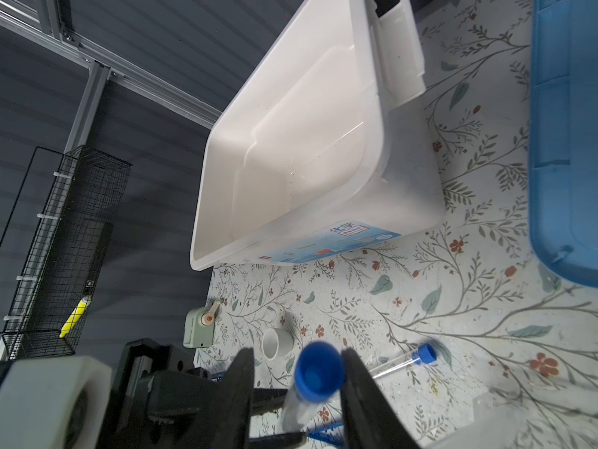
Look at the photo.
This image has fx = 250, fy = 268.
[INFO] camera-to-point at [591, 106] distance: 20.2 centimeters
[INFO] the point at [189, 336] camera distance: 61.5 centimeters
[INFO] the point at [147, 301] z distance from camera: 67.1 centimeters
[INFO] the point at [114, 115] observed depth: 63.1 centimeters
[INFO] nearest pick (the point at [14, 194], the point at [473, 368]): the point at [473, 368]
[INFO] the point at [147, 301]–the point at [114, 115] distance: 46.0 centimeters
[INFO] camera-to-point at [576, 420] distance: 18.1 centimeters
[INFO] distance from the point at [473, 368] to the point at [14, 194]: 82.3 centimeters
